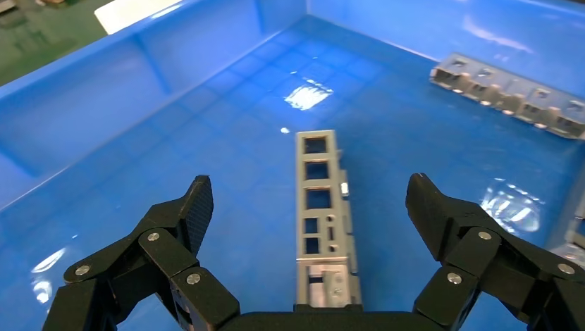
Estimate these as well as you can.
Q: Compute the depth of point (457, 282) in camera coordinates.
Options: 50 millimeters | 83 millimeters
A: 83 millimeters
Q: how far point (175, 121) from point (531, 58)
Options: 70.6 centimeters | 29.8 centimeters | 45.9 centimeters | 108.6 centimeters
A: 29.8 centimeters
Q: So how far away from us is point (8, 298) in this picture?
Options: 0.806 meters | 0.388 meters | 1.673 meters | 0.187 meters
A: 0.187 meters
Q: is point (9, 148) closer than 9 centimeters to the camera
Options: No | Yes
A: No
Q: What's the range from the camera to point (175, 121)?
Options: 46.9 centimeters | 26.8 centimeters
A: 26.8 centimeters
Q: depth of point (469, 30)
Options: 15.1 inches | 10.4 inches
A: 10.4 inches
